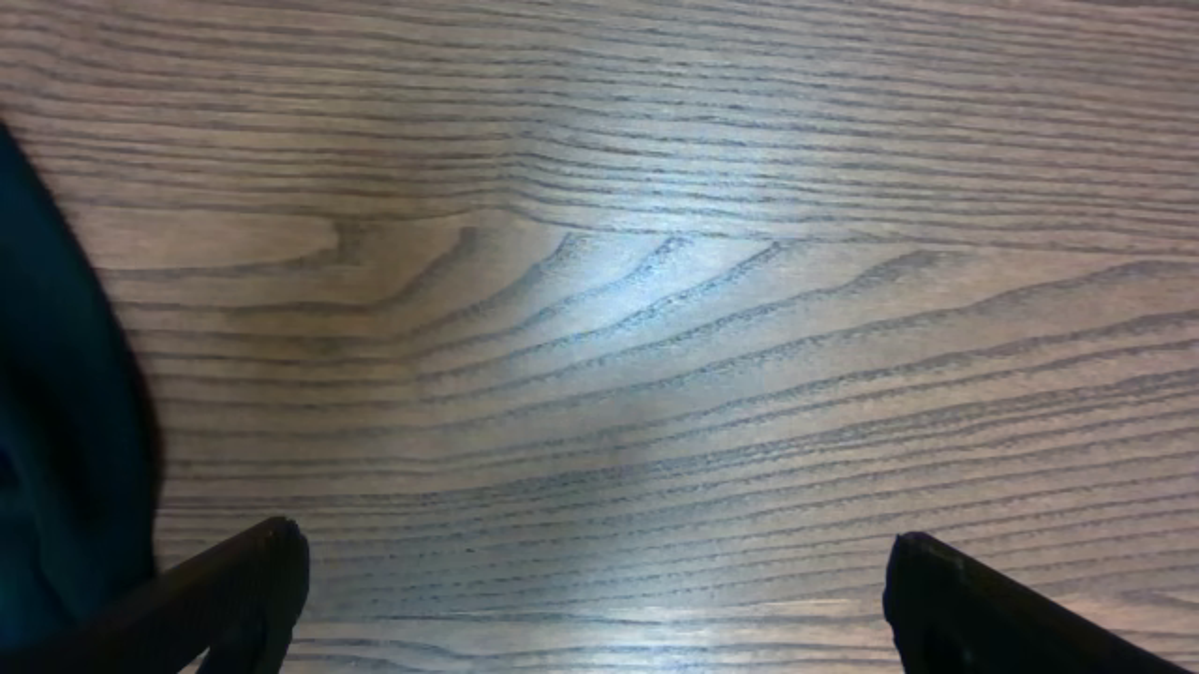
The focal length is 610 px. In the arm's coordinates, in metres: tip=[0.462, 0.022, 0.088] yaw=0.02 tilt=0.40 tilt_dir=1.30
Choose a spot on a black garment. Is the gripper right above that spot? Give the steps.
Black garment: at (77, 420)
Where the gripper would land: (563, 424)
Offset right in the image ≈ -0.126 m
Offset up in the image ≈ 0.007 m
Image right, in the arm's axes = (cos(yaw), sin(yaw)) = (cos(0.02), sin(0.02)) = (1.000, 0.020)
Image up, in the arm's axes = (-sin(yaw), cos(yaw)) = (-0.020, 1.000)
Move = offset right · image right + offset up · image up = -0.126 · (1.000, 0.020) + 0.007 · (-0.020, 1.000) = (-0.126, 0.004) m
New position = tip + move = (0.462, 0.022) + (-0.126, 0.004) = (0.336, 0.026) m
Length of the move = √((-0.126)² + 0.004²) = 0.126 m
Lined up (within 0.02 m)? 0.126 ≥ 0.02, so no
